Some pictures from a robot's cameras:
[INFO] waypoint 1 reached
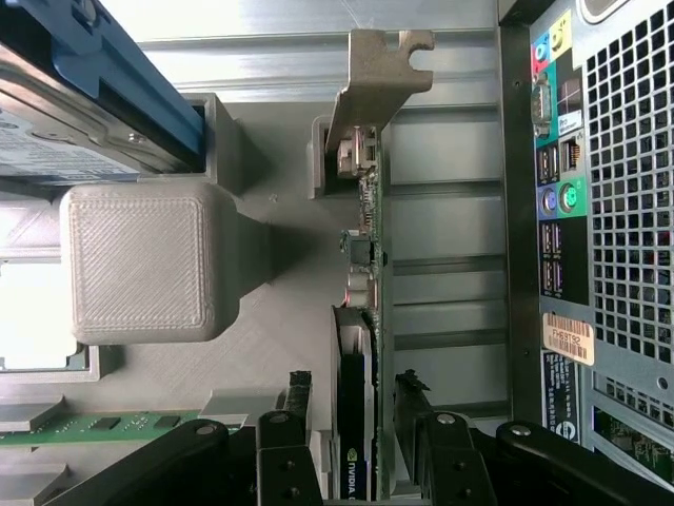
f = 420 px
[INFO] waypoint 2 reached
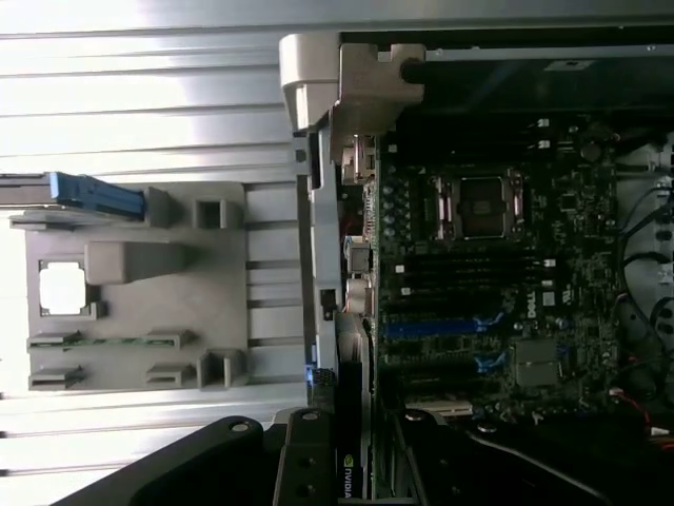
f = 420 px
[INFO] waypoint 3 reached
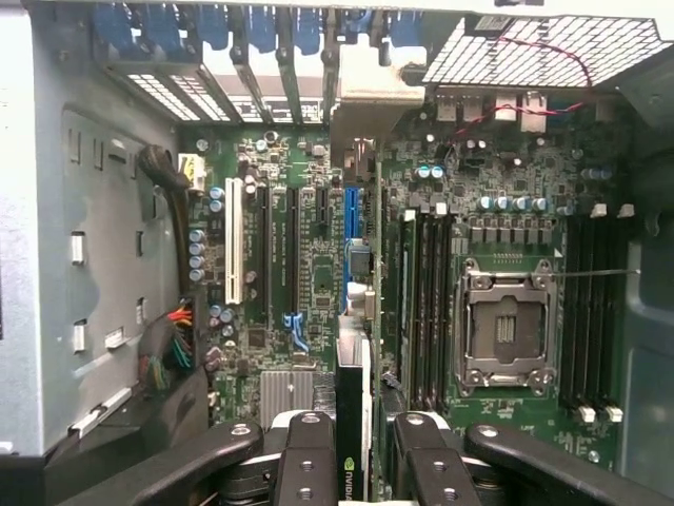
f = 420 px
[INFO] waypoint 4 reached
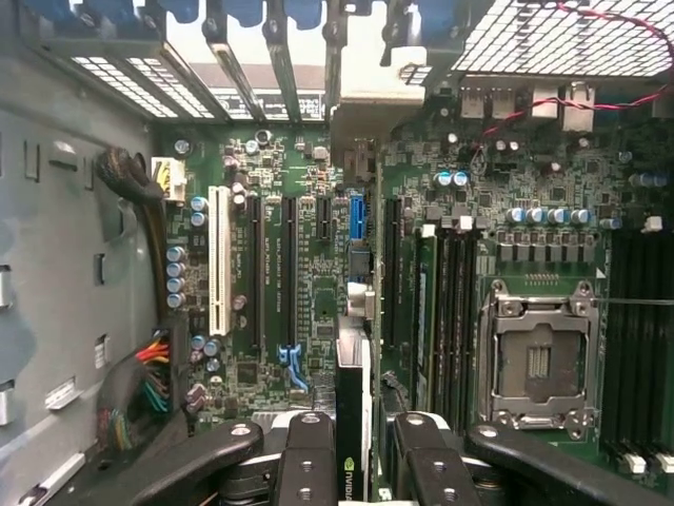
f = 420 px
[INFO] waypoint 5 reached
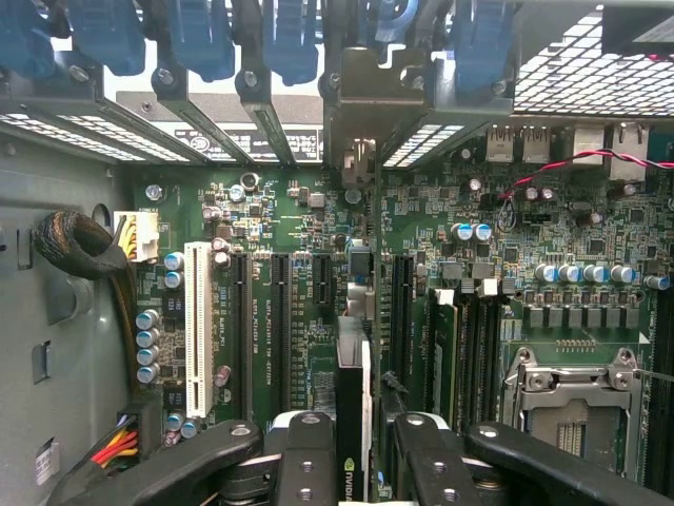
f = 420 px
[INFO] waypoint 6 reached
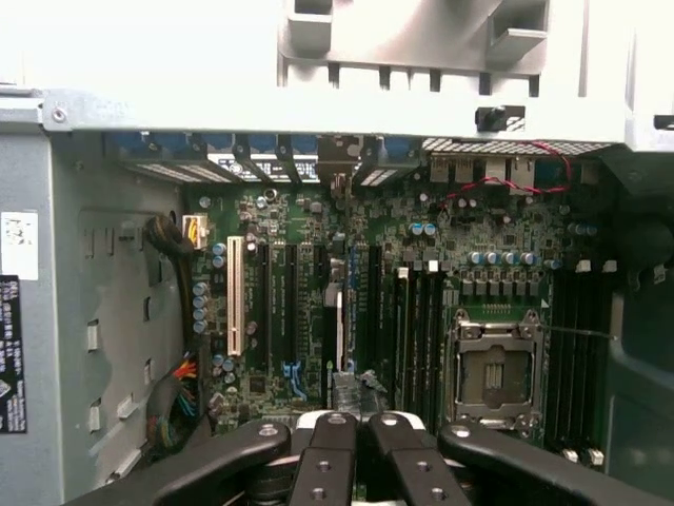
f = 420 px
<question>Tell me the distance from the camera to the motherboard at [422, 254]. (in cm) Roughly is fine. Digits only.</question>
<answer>31</answer>
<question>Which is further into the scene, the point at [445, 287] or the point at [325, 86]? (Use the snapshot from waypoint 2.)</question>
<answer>point at [445, 287]</answer>
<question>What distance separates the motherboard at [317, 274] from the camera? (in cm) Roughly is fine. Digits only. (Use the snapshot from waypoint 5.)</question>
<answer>21</answer>
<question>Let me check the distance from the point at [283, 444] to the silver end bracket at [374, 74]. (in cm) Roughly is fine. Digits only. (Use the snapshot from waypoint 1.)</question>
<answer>8</answer>
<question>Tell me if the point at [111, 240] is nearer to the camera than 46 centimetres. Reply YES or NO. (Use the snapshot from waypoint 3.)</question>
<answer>YES.</answer>
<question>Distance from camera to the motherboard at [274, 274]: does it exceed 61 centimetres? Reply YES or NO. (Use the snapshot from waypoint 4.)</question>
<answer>NO.</answer>
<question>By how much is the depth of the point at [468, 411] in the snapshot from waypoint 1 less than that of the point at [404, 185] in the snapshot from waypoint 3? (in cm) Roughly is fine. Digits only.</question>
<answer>8</answer>
